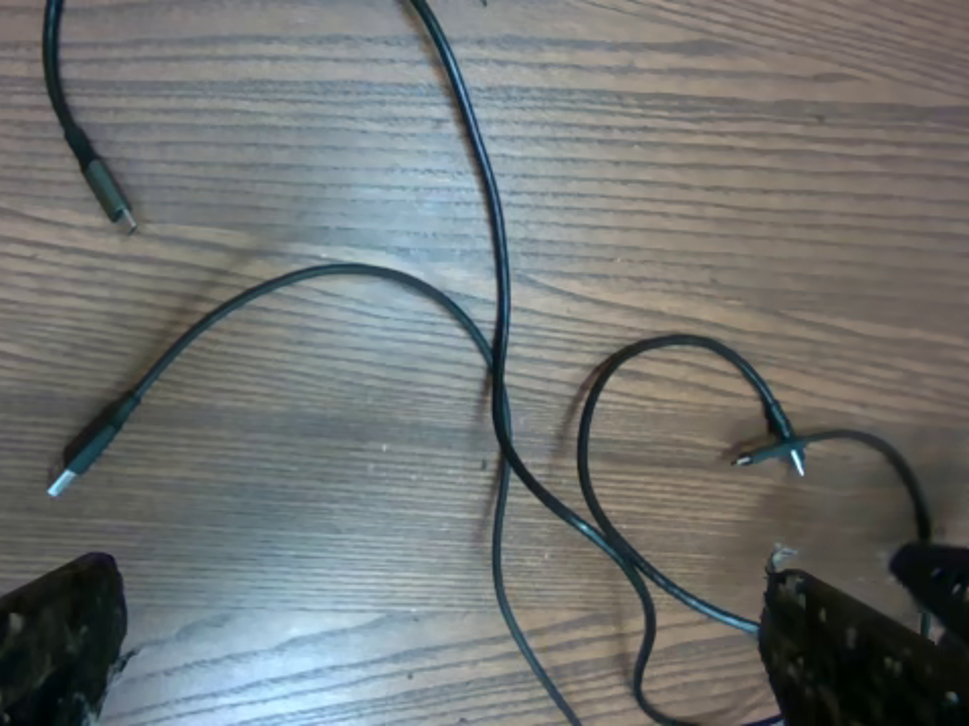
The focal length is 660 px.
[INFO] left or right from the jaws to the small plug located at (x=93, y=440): Left
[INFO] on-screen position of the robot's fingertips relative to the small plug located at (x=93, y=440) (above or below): Below
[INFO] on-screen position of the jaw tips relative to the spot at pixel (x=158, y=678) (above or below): Above
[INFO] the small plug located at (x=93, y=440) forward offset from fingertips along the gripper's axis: 142 mm
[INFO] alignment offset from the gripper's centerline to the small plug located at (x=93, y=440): 138 mm left, 65 mm down
